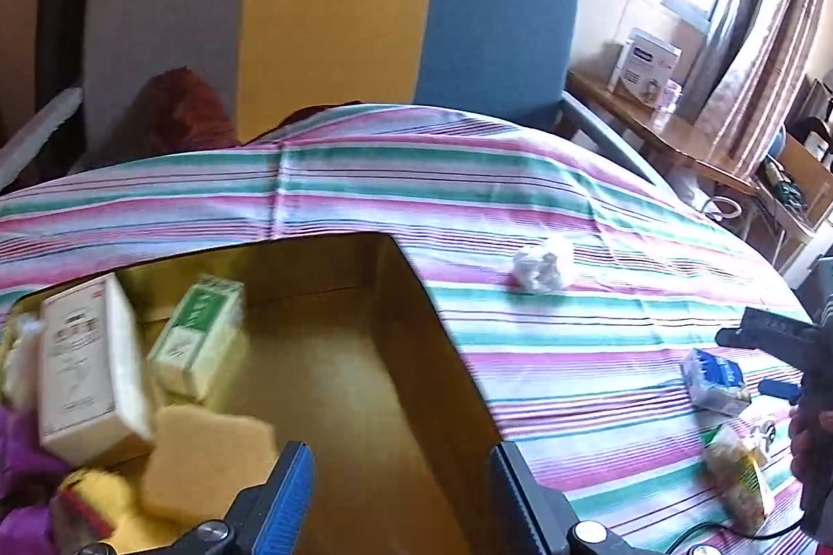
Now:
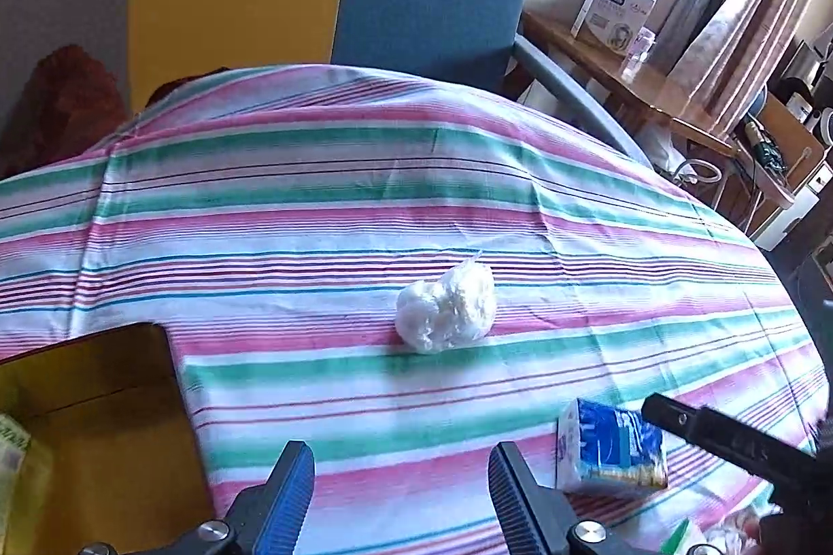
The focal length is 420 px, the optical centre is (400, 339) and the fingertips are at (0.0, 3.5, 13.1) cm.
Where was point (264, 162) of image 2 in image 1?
[407, 168]
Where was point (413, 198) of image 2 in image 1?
[510, 203]
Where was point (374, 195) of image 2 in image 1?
[484, 198]
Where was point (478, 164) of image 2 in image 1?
[552, 184]
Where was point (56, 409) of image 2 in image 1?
[268, 299]
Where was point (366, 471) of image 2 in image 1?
[505, 353]
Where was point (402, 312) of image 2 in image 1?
[518, 263]
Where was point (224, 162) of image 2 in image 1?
[377, 165]
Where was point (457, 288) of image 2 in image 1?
[551, 251]
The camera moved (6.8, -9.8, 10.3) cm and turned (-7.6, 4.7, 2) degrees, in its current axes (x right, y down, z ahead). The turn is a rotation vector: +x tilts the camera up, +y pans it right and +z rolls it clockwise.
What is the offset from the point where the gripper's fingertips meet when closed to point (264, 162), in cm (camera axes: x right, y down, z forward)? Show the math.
Same point in image 1: (407, 168)
Lens distortion: too large to triangulate
Estimated depth ≈ 27.6 cm
Right of the camera ≈ -9.9 cm
Down from the camera ≈ -12.9 cm
Offset = (right, down, depth) - fingertips = (-9.9, -12.9, 27.6) - (0.0, 3.5, 13.1) = (-9.9, -16.4, 14.5) cm
Is that point where the fingertips would close? no
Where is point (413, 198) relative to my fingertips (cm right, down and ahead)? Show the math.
Same point in image 1: (510, 203)
Lens distortion: too large to triangulate
Estimated depth ≈ 30.3 cm
Right of the camera ≈ 1.0 cm
Down from the camera ≈ -10.5 cm
Offset = (right, down, depth) - fingertips = (1.0, -10.5, 30.3) - (0.0, 3.5, 13.1) = (1.0, -14.0, 17.2) cm
Is that point where the fingertips would close? no
